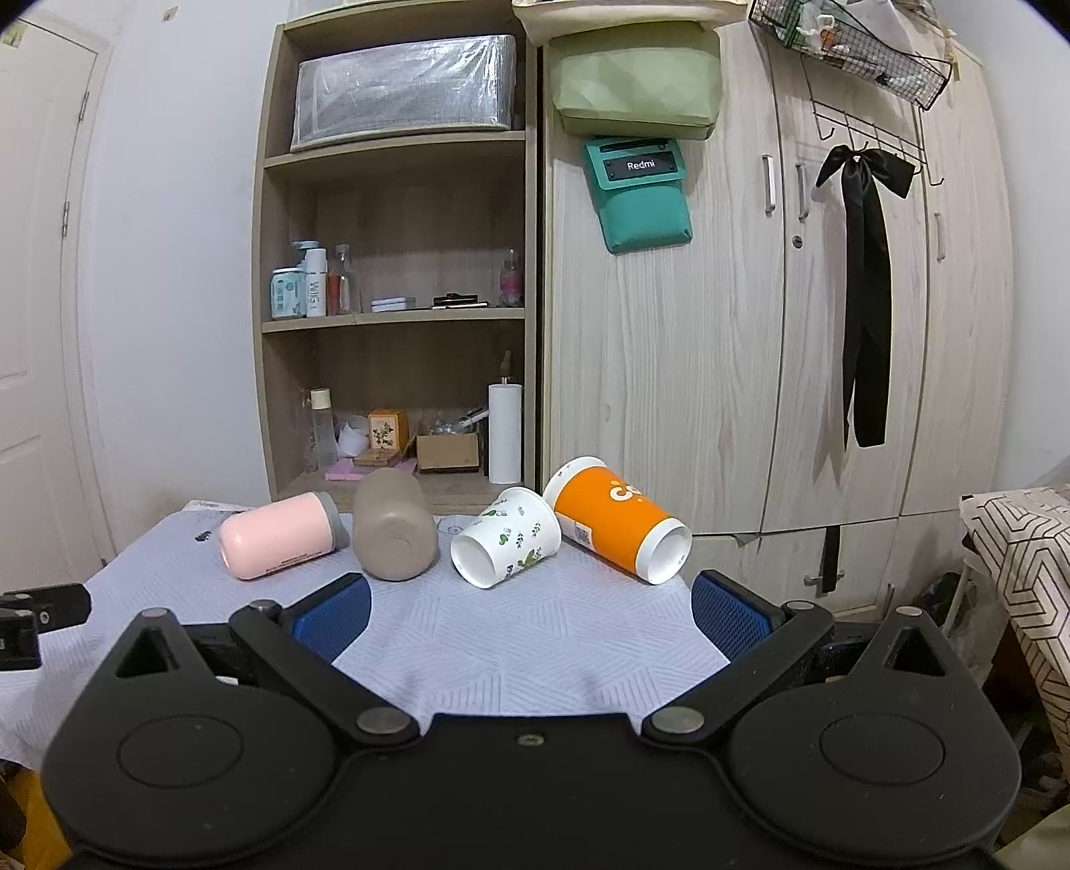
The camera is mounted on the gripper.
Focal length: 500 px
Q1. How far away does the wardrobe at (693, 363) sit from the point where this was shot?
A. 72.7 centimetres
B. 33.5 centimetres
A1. A

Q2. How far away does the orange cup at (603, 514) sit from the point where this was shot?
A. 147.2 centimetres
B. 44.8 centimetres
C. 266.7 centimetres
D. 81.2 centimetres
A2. B

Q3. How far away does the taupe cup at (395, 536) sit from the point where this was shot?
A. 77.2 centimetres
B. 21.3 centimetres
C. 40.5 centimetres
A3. C

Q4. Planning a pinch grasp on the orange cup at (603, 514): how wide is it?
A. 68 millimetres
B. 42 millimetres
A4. A

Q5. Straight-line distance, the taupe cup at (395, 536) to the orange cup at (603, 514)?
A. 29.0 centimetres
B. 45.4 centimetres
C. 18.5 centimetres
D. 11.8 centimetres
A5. C

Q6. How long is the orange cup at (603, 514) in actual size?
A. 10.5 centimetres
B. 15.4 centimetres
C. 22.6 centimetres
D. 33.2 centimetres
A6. B

